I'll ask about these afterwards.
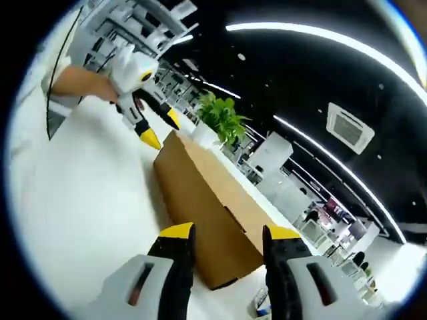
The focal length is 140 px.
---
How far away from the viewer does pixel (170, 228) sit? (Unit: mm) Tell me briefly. Somewhere near 94 mm.
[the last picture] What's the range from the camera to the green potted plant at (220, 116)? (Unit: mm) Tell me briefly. Depth: 742 mm.
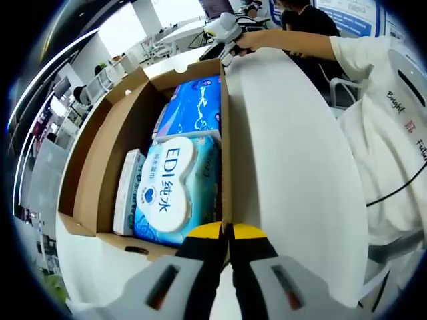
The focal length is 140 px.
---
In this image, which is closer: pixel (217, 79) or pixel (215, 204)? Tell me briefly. That's pixel (215, 204).
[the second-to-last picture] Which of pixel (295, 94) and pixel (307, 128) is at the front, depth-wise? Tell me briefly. Pixel (295, 94) is the nearer one.
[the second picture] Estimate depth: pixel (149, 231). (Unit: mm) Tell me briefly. About 129 mm from the camera.
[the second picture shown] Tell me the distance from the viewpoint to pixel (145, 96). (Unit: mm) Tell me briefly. Approximately 218 mm.
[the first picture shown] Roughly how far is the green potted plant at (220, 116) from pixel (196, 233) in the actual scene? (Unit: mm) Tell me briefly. It comes to 669 mm.
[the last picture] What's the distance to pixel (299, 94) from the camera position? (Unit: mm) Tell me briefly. I'd estimate 246 mm.
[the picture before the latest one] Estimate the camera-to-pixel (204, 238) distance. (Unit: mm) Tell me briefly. 161 mm.
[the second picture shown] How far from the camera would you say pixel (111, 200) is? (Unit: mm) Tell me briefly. It's roughly 136 mm from the lens.
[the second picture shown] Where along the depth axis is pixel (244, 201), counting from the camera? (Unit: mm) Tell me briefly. Estimated at 178 mm.
